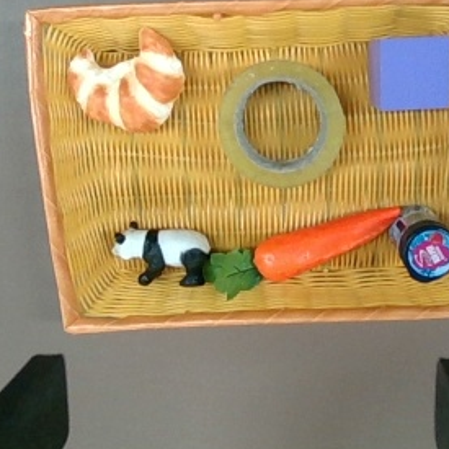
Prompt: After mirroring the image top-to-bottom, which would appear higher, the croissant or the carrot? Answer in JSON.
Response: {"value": "the carrot"}

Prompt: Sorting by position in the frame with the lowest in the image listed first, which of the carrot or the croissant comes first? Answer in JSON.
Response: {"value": "the carrot"}

